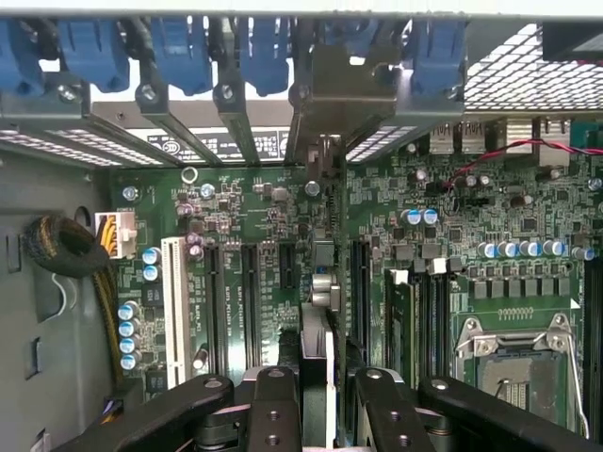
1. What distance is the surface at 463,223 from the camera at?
Around 21.6cm.
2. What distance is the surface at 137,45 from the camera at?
Around 9.1cm.
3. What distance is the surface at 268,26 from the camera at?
Around 8.3cm.
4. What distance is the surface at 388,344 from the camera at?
Around 21.5cm.
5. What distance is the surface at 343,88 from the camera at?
Around 9.6cm.
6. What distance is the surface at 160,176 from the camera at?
Around 20.3cm.
